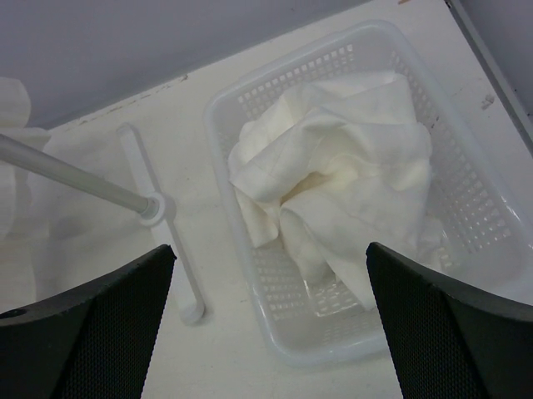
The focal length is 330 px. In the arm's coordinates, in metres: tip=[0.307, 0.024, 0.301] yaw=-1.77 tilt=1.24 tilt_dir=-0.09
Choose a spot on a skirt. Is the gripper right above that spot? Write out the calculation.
Skirt: pixel (333, 179)
Where the gripper would land: (342, 294)
Offset right in the image ≈ 0.008 m (as if seen from straight overhead; perspective puts the point's pixel left of the landing spot)
Offset up in the image ≈ 0.119 m
Image right, in the arm's axes = (cos(yaw), sin(yaw)) = (cos(-1.77), sin(-1.77)) = (-0.198, -0.980)
Image up, in the arm's axes = (-sin(yaw), cos(yaw)) = (0.980, -0.198)
Move = offset right * image right + offset up * image up = 0.008 * (-0.198, -0.980) + 0.119 * (0.980, -0.198) = (0.115, -0.031) m
New position = tip + move = (0.307, 0.024) + (0.115, -0.031) = (0.422, -0.007) m
Distance to move = sqrt(0.115^2 + (-0.031)^2) = 0.119 m
Lined up (within 0.02 m)? 0.119 >= 0.02, so no
